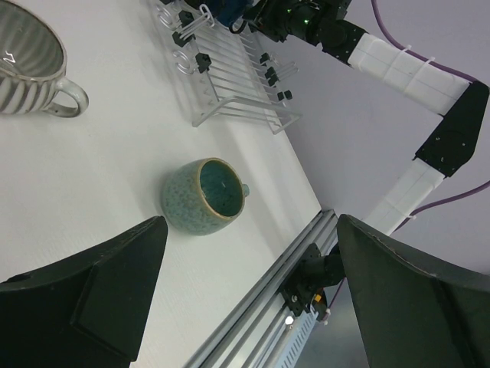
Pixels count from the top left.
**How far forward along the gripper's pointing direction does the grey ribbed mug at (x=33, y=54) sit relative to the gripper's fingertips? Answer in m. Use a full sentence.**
Depth-wise, along the approach, the grey ribbed mug at (x=33, y=54) lies in front of the fingers by 0.225m.

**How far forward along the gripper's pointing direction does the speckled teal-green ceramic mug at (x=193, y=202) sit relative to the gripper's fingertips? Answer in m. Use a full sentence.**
Depth-wise, along the approach, the speckled teal-green ceramic mug at (x=193, y=202) lies in front of the fingers by 0.146m.

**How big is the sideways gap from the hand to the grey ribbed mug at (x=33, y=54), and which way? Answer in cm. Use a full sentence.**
The left-right offset of the grey ribbed mug at (x=33, y=54) with respect to the end effector is 23.3cm to the left.

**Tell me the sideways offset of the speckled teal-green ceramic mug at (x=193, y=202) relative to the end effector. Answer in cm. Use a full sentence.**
Measured sideways from the fingers, the position of the speckled teal-green ceramic mug at (x=193, y=202) is 7.3cm to the left.

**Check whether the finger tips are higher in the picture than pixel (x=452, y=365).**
Yes.

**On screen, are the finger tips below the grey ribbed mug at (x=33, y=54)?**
Yes.

